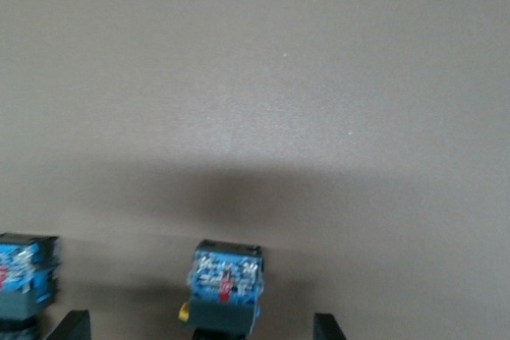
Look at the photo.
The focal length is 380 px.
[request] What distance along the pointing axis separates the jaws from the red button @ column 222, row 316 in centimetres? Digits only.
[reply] 2.1
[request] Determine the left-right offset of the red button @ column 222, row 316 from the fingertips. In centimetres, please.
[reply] right by 0.7
